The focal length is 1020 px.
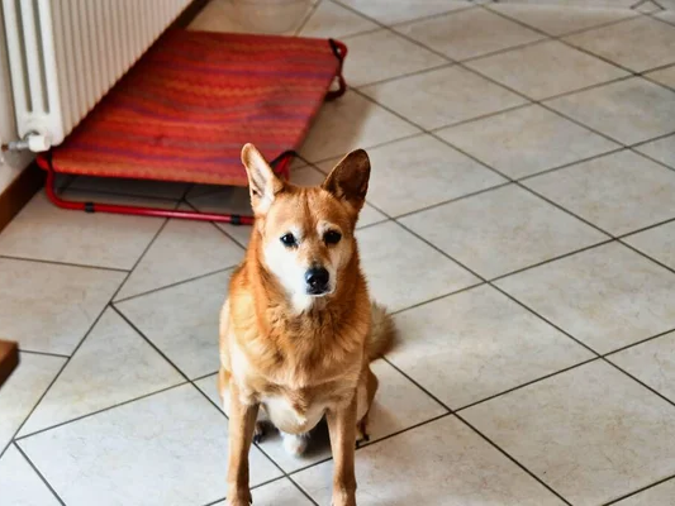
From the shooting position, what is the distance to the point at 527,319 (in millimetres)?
2451

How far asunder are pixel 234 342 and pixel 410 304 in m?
0.79

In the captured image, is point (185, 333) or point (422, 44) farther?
point (422, 44)

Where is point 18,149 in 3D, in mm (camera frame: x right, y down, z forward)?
(-866, -280, 2748)

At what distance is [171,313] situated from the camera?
2.44 m

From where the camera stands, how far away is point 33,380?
2206mm

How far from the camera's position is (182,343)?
234 cm

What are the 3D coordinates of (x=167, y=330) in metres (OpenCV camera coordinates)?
(-0.40, 0.18, 2.38)

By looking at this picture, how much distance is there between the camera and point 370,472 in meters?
2.00

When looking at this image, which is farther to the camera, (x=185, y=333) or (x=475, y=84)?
(x=475, y=84)

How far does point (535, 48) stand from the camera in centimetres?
388

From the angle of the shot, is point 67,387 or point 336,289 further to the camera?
point 67,387

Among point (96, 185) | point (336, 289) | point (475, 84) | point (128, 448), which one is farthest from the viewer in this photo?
point (475, 84)

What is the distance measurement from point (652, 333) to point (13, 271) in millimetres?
1577

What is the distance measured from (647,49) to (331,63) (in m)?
1.30

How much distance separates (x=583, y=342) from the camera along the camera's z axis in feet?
7.81

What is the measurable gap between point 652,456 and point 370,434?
57cm

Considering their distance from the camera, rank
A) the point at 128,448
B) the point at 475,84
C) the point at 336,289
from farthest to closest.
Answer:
the point at 475,84, the point at 128,448, the point at 336,289

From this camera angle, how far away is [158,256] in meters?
2.65

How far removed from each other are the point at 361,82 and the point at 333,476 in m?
2.00

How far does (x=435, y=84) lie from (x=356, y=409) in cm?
198

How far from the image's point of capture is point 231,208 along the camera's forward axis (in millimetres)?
2857

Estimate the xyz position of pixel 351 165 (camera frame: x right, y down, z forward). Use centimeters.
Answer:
(2, -15, 171)
